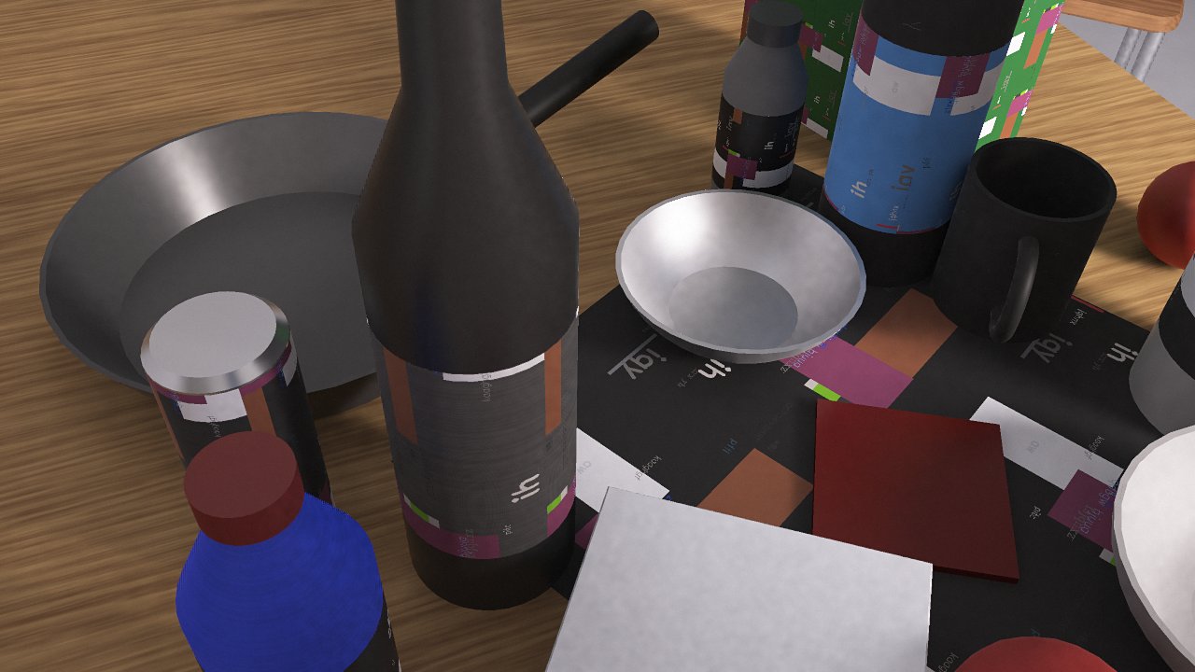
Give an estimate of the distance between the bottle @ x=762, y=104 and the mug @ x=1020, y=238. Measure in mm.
159 mm
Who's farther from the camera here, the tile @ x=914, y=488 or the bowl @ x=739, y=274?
the bowl
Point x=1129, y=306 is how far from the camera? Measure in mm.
606 mm
